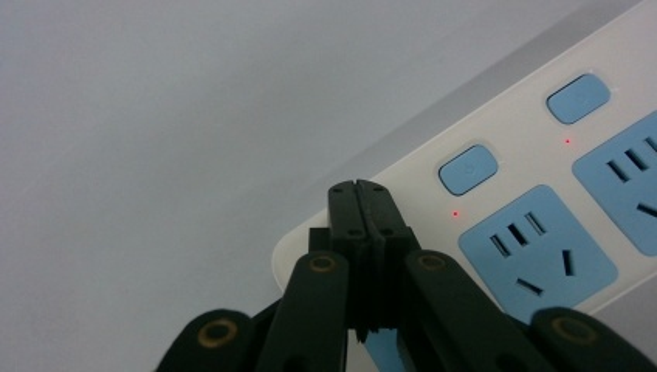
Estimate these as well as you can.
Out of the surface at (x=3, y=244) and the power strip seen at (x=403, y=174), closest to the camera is the power strip seen at (x=403, y=174).
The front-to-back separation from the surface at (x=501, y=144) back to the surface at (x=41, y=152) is 6.4 cm.
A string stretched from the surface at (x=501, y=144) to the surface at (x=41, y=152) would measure 21.7 cm.
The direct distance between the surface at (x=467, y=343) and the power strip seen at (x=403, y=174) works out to 7.0 cm.
